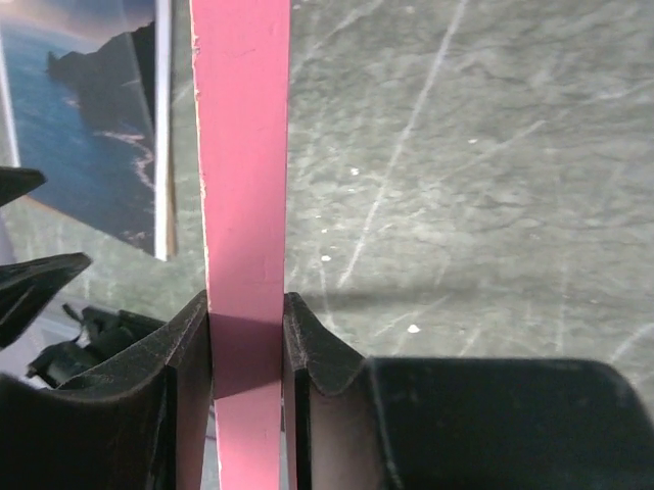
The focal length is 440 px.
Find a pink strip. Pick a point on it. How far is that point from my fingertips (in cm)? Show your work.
Where the fingertips would meet: pixel (250, 298), depth ~ 14.9 cm
Pink strip: pixel (239, 26), depth ~ 9.4 cm
Forward = object depth - fingertip depth = 9.4 - 14.9 = -5.5 cm
Right of the fingertips ~ 0.0 cm
Down from the fingertips ~ -6.5 cm
Total distance = sqrt(forward**2 + right**2 + down**2) = sqrt((-5.5)**2 + 0.0**2 + (-6.5)**2) = 8.5 cm
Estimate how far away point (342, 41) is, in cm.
35.7
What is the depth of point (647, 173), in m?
0.290
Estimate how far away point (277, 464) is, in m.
0.143
